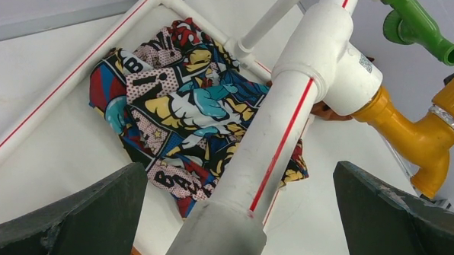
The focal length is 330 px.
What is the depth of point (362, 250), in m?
0.114
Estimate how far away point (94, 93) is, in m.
0.490
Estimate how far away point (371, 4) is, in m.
0.800
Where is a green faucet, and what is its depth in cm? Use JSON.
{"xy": [410, 27], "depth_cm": 31.4}
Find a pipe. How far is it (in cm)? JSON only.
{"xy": [253, 175], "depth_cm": 13.9}
